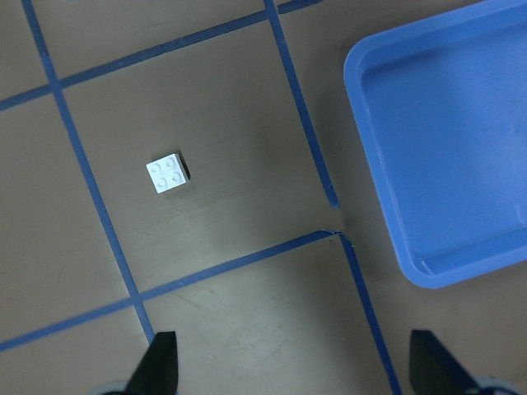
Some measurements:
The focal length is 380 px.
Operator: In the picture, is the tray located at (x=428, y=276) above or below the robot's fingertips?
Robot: above
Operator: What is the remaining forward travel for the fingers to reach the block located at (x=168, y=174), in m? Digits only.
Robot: 0.246
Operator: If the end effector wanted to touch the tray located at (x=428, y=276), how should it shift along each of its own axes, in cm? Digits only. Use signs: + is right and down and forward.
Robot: [15.2, 4.8, 22.7]
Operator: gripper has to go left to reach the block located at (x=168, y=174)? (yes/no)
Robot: yes
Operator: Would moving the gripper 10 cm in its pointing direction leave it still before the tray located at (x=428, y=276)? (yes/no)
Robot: yes
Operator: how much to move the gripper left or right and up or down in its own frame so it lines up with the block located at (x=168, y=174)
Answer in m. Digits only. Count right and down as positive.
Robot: [-0.116, -0.055]
